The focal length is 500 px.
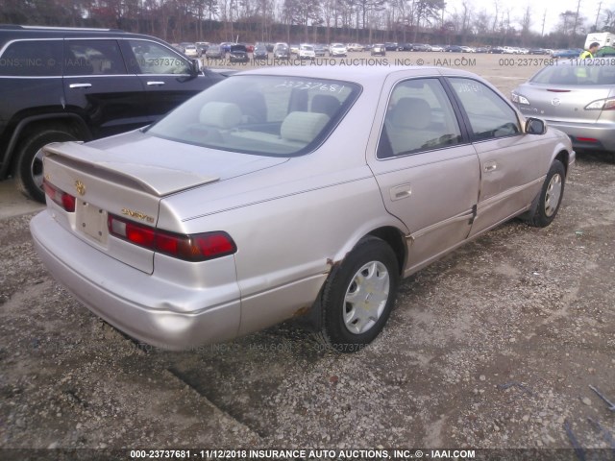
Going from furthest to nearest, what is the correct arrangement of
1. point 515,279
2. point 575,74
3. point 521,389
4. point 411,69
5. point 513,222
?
point 575,74
point 513,222
point 515,279
point 411,69
point 521,389

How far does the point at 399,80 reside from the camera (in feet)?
10.3

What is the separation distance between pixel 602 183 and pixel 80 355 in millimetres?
6653

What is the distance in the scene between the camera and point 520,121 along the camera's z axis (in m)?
4.20

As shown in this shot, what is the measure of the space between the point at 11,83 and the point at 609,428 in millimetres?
5720

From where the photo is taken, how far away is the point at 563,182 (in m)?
5.14

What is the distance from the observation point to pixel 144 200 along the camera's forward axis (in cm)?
212

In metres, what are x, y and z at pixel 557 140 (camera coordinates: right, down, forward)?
(2.40, -0.86, 4.79)

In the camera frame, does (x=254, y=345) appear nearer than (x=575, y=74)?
Yes

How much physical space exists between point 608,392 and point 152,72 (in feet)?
19.3

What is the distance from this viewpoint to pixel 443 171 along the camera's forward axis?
3.21 meters

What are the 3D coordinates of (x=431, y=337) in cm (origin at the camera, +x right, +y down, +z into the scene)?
(78, 67, 311)

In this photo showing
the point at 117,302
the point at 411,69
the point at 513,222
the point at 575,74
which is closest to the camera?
the point at 117,302

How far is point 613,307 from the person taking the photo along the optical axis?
3.48 m

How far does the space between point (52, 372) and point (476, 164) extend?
9.75ft

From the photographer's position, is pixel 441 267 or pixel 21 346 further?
pixel 441 267

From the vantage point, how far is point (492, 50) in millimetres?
77938

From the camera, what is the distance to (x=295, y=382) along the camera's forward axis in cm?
267

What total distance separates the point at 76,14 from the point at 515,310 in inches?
1902

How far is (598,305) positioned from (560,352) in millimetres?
792

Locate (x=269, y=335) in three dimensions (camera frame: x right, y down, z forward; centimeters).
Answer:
(-23, 65, 309)

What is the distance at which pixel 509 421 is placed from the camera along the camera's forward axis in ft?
7.95

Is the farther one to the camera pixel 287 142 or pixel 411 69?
pixel 411 69
